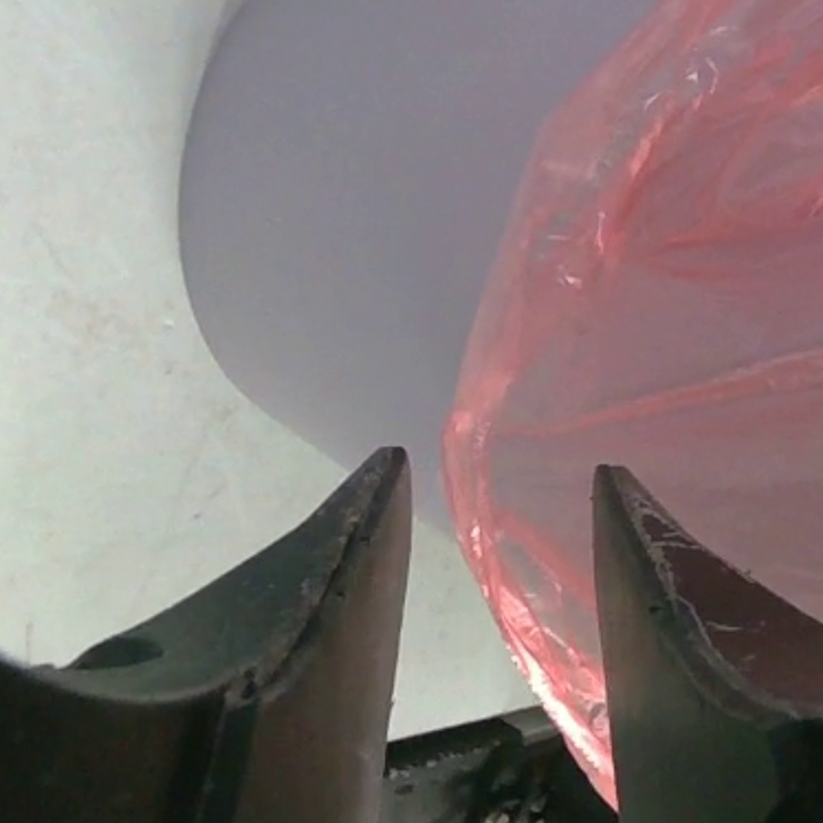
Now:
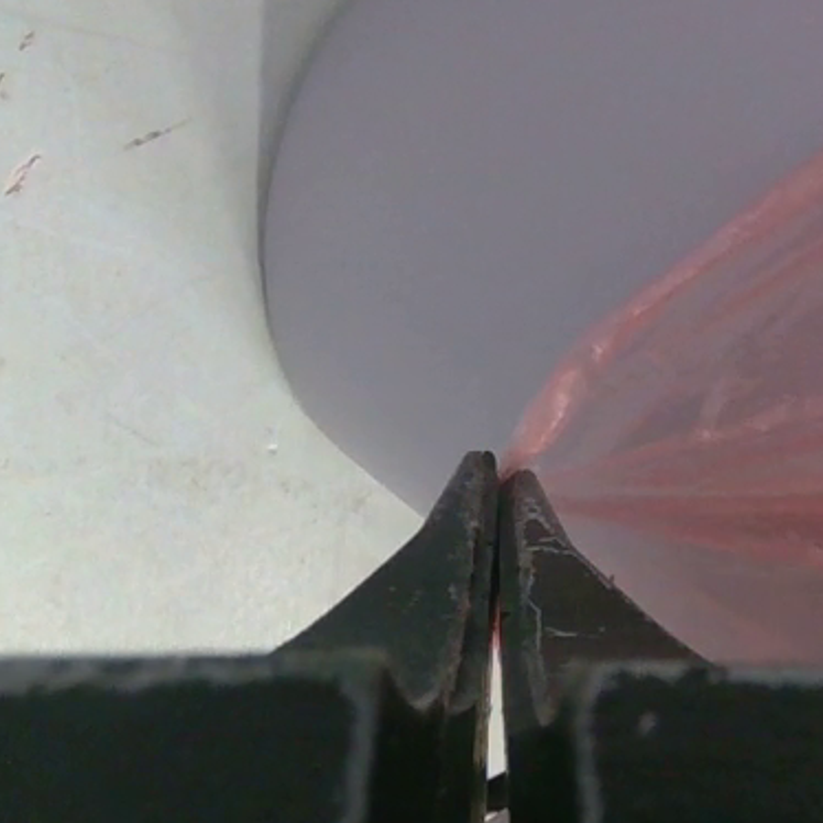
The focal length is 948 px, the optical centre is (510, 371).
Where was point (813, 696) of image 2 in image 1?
on the gripper
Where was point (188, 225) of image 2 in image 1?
[160, 71]
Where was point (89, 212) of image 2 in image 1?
[82, 18]
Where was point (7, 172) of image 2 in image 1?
out of view
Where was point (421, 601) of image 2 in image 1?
on the gripper
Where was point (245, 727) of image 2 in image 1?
on the gripper
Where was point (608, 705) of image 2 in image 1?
on the gripper
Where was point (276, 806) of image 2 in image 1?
on the gripper
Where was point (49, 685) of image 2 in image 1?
on the gripper
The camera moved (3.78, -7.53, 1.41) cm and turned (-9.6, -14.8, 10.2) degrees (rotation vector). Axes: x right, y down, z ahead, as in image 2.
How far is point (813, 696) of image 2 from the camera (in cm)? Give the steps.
In image 1: it moves with the camera, so can't triangulate
Estimated depth ≈ 3.3 cm
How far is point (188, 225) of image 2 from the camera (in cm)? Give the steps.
In image 1: (160, 71)
Lens distortion: small
With the camera's turn undone = (160, 71) rotated by (9.6, 14.8, -10.2) degrees = (345, -41)
Shift in y = -41 − 225 = -266 px
Pixels from centre = -41 − 371 = -412 px
Depth = (focal length × move down − pixels from centre × move ahead) / shift = (948 × (-7.53) − (-412) × 1.41) / (-266) = (-7138.44 − (-580.92)) / (-266) = -6557.52 / (-266) = 24.7 cm
